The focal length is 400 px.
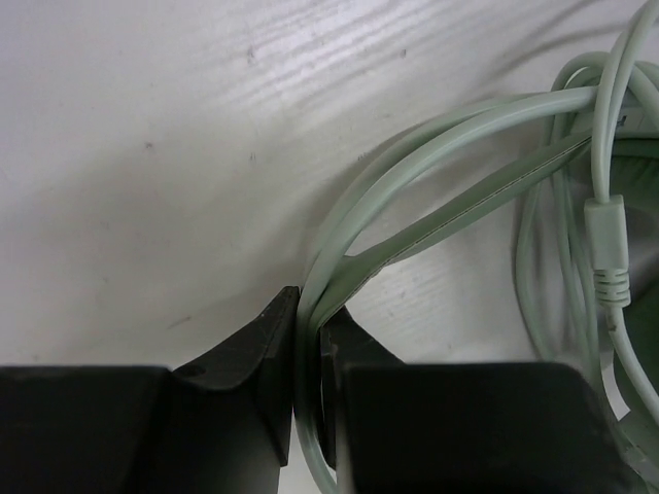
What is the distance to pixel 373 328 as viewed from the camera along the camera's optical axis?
6.74 inches

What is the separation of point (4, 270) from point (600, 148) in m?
0.189

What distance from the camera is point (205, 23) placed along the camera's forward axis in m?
0.126

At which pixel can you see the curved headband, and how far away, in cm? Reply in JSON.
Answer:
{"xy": [412, 197], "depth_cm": 15.7}

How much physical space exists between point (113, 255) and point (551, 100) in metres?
0.149

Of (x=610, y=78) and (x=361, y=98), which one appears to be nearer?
(x=610, y=78)

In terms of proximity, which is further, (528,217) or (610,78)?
(528,217)

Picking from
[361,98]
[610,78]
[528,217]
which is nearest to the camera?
[610,78]

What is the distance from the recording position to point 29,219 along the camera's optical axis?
0.433 feet

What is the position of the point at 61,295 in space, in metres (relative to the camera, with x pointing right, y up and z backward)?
(-0.096, -0.015, -0.141)

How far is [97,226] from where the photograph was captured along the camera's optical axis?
0.137 m

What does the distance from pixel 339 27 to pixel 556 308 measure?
0.505 feet

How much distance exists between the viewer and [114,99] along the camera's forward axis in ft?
0.416

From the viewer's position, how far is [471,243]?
0.169 metres

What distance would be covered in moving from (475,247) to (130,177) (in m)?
0.135

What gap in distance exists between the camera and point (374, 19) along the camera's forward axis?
136mm

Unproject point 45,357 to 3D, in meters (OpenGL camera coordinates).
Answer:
(-0.105, -0.038, -0.146)

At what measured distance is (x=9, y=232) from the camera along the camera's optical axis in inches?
5.19
